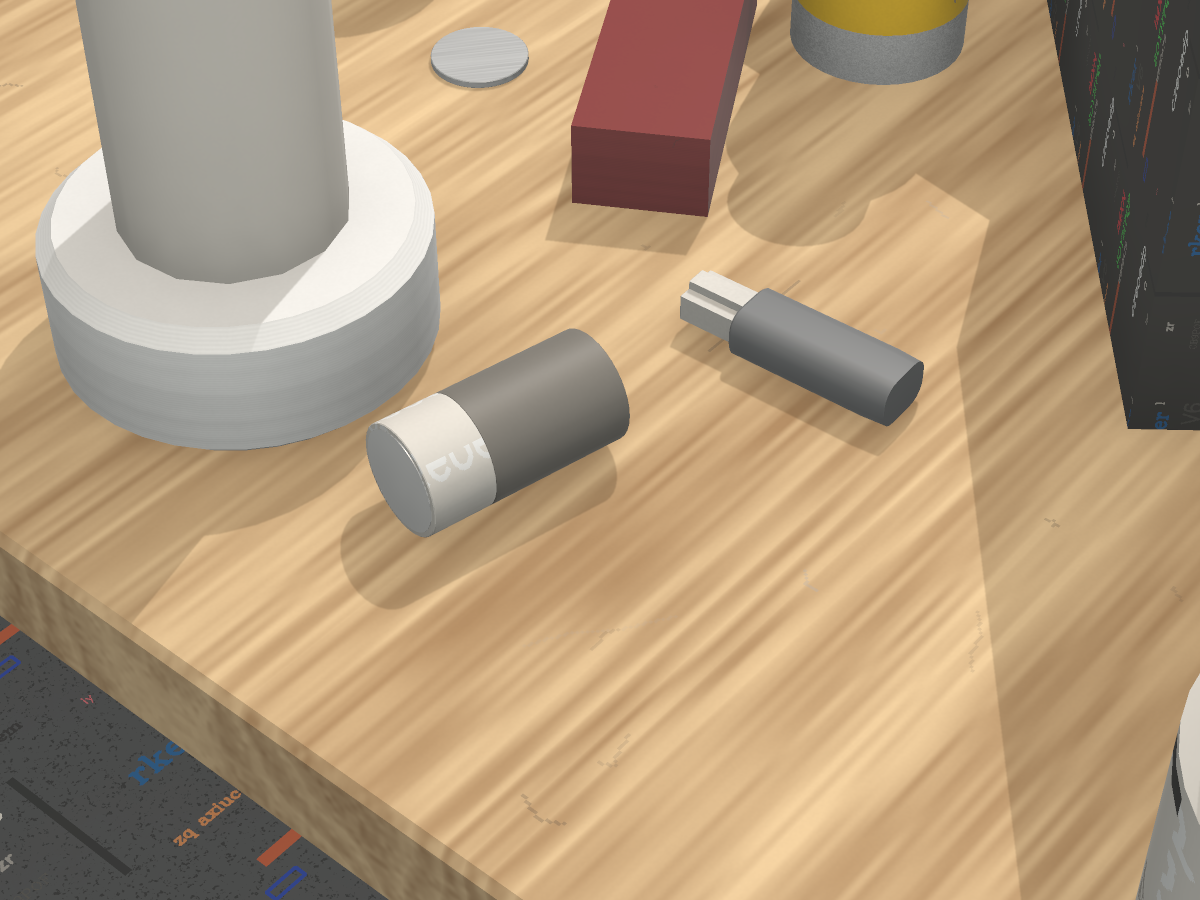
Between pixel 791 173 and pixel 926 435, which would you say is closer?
pixel 926 435

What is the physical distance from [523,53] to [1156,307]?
19.9cm

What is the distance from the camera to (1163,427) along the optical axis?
520 millimetres

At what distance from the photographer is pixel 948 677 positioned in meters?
0.470

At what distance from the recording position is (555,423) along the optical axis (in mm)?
495

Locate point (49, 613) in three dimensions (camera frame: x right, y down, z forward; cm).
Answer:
(-11.5, 3.4, 50.2)

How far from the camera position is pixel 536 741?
45.9 cm

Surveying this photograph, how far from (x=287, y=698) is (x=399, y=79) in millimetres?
210

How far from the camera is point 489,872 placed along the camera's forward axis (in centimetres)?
43.6

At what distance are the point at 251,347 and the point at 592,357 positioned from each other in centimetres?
7.1

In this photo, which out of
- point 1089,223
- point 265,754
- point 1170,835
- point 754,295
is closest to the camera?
point 1170,835

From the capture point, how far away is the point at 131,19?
46.1cm

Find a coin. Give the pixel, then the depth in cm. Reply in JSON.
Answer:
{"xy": [479, 57], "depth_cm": 62.2}

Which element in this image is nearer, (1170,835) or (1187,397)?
(1170,835)

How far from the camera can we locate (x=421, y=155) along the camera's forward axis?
0.595 m

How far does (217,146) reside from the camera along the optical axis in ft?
1.574

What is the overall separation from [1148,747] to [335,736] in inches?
6.11

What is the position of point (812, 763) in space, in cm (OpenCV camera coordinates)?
(4.0, 5.9, 45.5)
